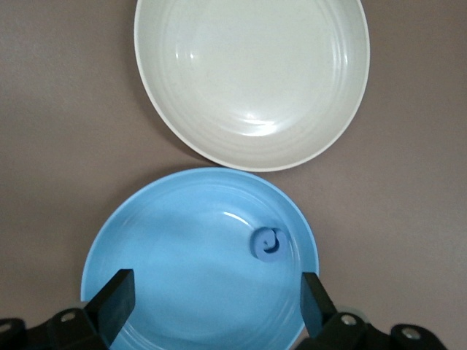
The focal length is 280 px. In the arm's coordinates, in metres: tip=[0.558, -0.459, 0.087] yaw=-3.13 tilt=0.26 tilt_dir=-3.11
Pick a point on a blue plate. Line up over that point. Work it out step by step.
Blue plate: at (182, 231)
Where the gripper would land: (198, 241)
Offset right in the image ≈ -0.014 m
Offset up in the image ≈ 0.011 m
Image right, in the arm's axes = (cos(yaw), sin(yaw)) = (cos(-3.13), sin(-3.13)) = (-1.000, -0.012)
Image up, in the arm's axes = (-sin(yaw), cos(yaw)) = (0.012, -1.000)
Move = offset right × image right + offset up × image up = -0.014 × (-1.000, -0.012) + 0.011 × (0.012, -1.000) = (0.014, -0.011) m
Goal = tip + move = (0.558, -0.459) + (0.014, -0.011) = (0.572, -0.470) m
Length of the move = √(0.014² + (-0.011)²) = 0.018 m
Lined up to begin with (within 0.02 m)? 0.018 < 0.02, so yes
